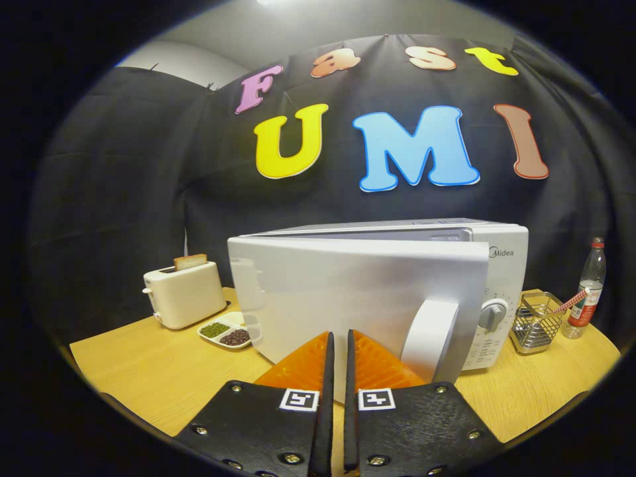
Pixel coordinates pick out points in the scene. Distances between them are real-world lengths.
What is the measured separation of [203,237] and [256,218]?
31.5 centimetres

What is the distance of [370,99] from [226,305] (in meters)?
0.880

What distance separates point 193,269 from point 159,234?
0.478 m

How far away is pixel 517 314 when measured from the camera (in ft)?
0.889

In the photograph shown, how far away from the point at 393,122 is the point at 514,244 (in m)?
0.537

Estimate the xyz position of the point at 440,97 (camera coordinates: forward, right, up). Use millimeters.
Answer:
(451, 355, 518)

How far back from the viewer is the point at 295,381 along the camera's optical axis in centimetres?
7.8

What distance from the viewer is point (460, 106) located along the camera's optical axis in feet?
1.400

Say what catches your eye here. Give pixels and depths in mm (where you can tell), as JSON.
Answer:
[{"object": "curved handle", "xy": [428, 341]}, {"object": "cream toaster", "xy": [184, 295], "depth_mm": 455}, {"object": "wooden counter", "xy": [147, 371]}, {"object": "control dial", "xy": [493, 315], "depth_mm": 169}, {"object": "bottle", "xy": [587, 288]}, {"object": "wire basket", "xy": [534, 325]}]

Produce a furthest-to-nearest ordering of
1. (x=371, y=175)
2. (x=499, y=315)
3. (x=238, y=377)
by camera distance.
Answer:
1. (x=371, y=175)
2. (x=238, y=377)
3. (x=499, y=315)

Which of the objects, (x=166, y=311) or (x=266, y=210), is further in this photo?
(x=266, y=210)

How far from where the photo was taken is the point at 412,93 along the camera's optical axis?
0.489 meters

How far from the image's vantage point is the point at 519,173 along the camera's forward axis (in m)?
0.374

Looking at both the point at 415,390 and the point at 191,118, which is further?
the point at 191,118

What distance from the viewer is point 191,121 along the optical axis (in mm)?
842

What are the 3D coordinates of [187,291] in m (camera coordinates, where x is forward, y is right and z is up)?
(0.465, -0.338, -0.148)

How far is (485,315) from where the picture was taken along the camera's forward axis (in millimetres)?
177

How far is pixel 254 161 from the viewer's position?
2.396 ft
